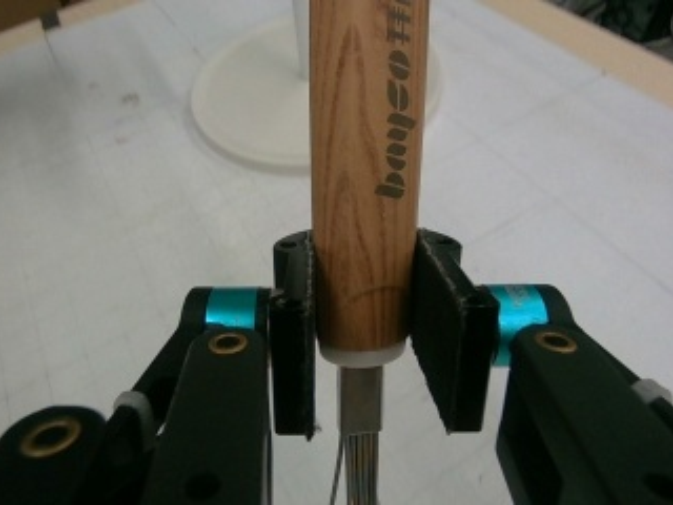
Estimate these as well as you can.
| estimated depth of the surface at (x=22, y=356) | 26cm |
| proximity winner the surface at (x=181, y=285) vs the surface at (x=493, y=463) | the surface at (x=493, y=463) |
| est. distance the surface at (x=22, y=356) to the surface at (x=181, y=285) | 10cm |
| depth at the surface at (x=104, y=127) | 38cm |
